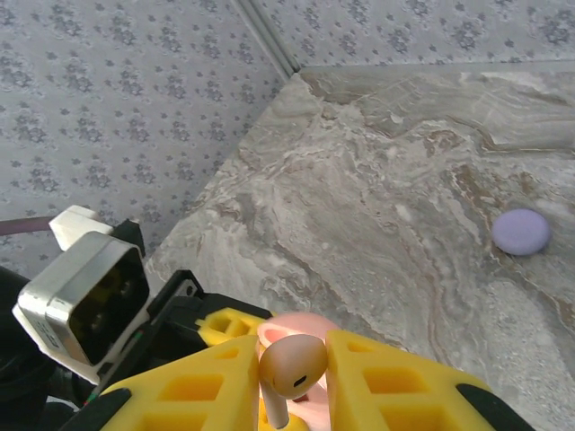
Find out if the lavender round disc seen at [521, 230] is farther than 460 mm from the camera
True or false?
false
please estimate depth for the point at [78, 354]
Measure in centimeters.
Depth: 13.8 cm.
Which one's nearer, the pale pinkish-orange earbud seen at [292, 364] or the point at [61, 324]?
It looks like the pale pinkish-orange earbud seen at [292, 364] is nearer.
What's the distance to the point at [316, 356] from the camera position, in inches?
Around 3.4 in.
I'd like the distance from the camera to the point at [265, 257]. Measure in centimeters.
Roughly 54.1 cm.
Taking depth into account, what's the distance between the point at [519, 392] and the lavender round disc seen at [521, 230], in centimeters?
Close to 15.0 cm.
